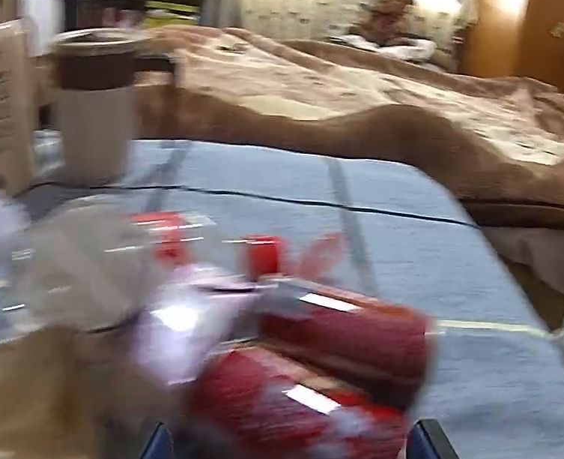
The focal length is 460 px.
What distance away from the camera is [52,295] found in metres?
0.145

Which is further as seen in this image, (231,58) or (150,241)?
(231,58)

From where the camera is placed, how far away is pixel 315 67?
1427 millimetres

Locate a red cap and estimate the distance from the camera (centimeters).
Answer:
(264, 256), 25.7 centimeters

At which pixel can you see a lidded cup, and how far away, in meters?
(96, 100), 0.361 meters

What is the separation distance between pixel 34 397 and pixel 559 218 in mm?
718

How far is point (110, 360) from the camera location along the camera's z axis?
0.510 feet

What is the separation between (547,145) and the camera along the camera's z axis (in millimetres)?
1023

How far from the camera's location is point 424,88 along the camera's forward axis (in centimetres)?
154.5

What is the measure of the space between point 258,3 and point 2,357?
2.745m

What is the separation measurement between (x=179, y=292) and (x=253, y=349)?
0.130 feet

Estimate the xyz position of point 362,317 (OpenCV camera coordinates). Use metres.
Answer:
(0.036, 0.039, 0.203)

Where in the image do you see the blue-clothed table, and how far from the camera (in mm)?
[369, 213], 405 mm

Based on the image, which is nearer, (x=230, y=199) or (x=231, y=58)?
(x=230, y=199)

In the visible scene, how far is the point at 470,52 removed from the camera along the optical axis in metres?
2.383

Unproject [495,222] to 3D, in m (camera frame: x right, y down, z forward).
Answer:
(0.319, -0.020, 0.641)

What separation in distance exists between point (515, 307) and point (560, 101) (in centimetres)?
168.8

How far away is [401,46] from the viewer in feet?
7.890

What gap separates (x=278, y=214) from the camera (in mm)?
379

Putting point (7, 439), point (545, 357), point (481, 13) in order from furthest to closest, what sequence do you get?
point (481, 13)
point (545, 357)
point (7, 439)

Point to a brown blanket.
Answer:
(444, 115)
